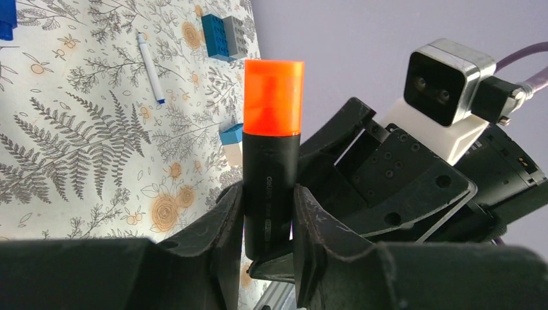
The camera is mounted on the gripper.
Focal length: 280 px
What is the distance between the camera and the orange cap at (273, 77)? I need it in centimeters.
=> 11.6 cm
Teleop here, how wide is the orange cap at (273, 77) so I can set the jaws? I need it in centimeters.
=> 2.5 cm
